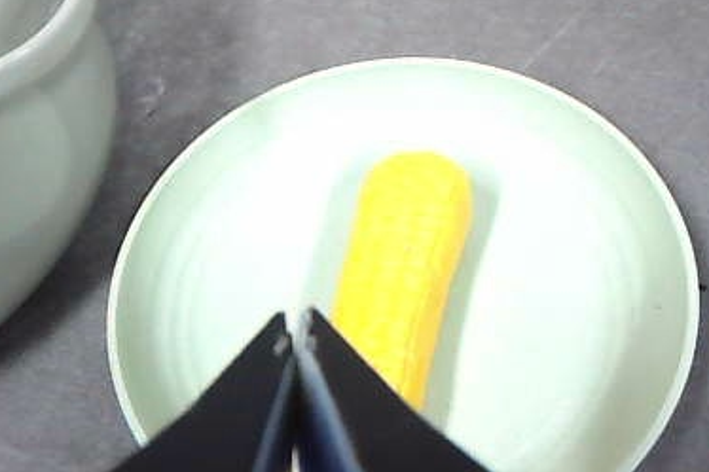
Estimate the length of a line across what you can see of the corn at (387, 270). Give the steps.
Real size: about 3.5 cm
Opposite edges: (346, 259), (447, 286)
Apparent size = sqrt((447 - 346)^2 + (286 - 259)^2) = 105 px
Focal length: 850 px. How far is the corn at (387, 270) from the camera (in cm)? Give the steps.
Distance = focal length * real size / apparent size = 850 * 3.5 / 105 = 28.3 cm
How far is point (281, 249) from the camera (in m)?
0.34
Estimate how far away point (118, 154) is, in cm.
39.1
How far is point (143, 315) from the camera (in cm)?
31.5
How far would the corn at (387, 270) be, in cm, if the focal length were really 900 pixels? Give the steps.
Distance = focal length * real size / apparent size = 900 * 3.5 / 105 = 30.0 cm
